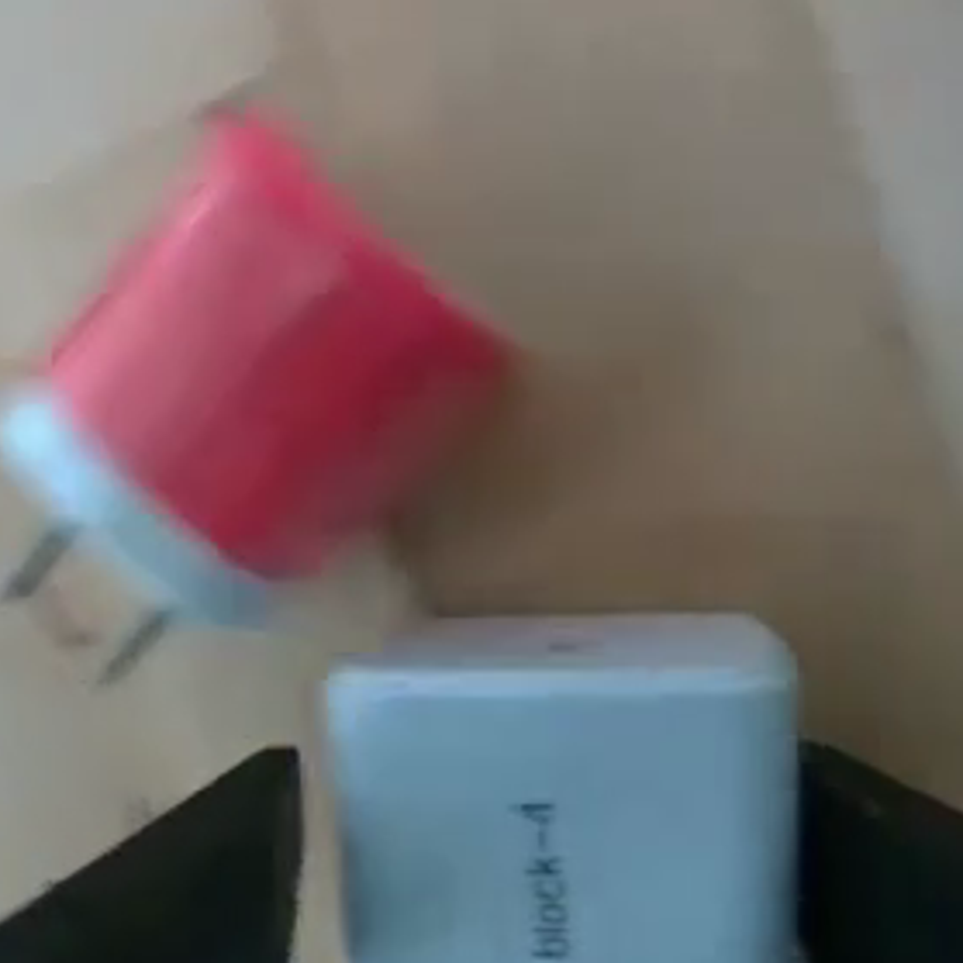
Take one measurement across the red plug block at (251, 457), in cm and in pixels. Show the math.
True span ≈ 2.8 cm
Opposite edges: (85, 310), (349, 543)
Span in pixels = √((349 − 85)² + (543 − 310)²) = 352 px
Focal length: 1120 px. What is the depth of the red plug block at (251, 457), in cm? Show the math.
Distance = focal length × true span ÷ span in pixels = 1120 × 2.8 ÷ 352 = 8.9 cm
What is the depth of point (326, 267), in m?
0.08
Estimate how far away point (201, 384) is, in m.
0.08
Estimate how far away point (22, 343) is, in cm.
11.8
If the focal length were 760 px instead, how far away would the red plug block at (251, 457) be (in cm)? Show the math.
Distance = focal length × true span ÷ span in pixels = 760 × 2.8 ÷ 352 = 6.0 cm
